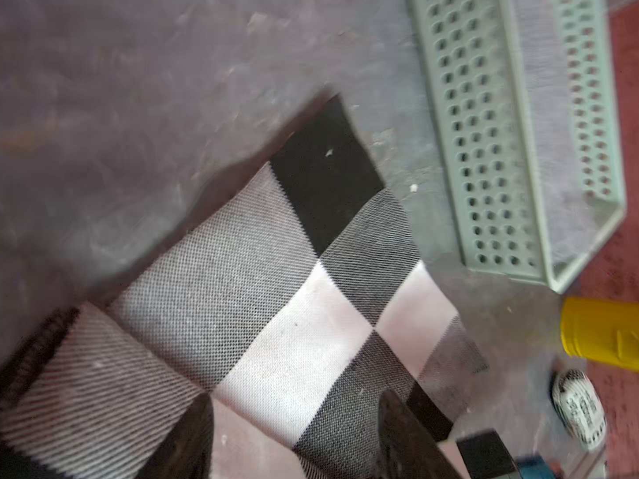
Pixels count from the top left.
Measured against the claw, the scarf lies left.
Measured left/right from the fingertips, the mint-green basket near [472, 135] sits 17.0 centimeters right.
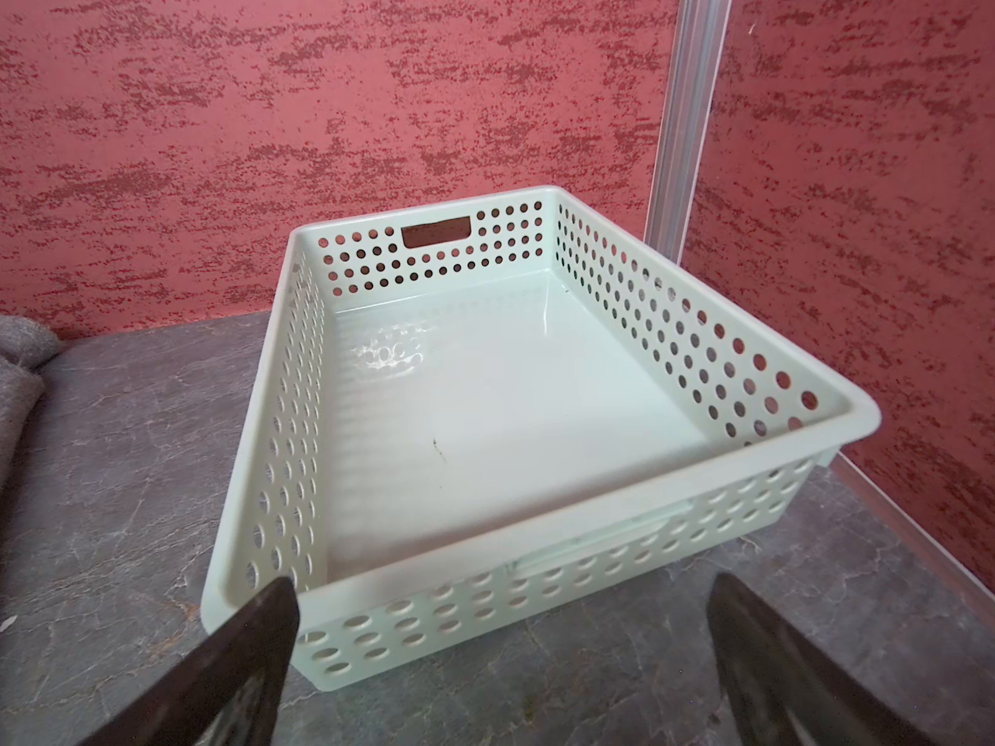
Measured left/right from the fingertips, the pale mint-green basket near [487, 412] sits 0.8 centimeters left.
